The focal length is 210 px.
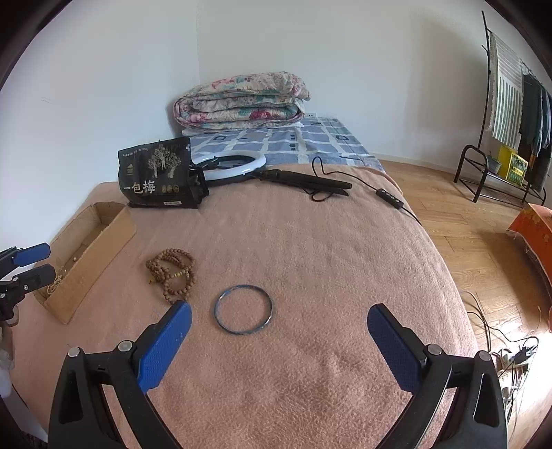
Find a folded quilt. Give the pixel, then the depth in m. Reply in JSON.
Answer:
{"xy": [241, 99], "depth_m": 0.934}

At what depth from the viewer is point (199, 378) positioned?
18.0cm

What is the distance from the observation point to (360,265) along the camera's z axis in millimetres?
287

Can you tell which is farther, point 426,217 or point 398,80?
point 398,80

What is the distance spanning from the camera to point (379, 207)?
404 millimetres

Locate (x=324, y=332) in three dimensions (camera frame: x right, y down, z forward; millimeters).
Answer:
(53, 103, 218)

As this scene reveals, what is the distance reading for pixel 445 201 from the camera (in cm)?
105.2

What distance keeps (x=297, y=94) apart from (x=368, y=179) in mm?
702

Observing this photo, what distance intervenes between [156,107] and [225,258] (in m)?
1.058

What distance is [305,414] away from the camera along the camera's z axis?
151 mm

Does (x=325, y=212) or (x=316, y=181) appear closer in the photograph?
(x=325, y=212)

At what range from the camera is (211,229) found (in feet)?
1.195

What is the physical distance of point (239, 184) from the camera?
1.617 feet

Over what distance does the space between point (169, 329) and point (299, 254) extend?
0.803ft

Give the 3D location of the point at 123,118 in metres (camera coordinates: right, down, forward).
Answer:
(-0.667, -0.525, 0.625)

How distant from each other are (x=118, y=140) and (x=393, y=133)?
1812 mm

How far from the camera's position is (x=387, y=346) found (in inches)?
3.12

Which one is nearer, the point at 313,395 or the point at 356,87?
the point at 313,395

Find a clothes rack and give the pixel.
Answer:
(476, 171)
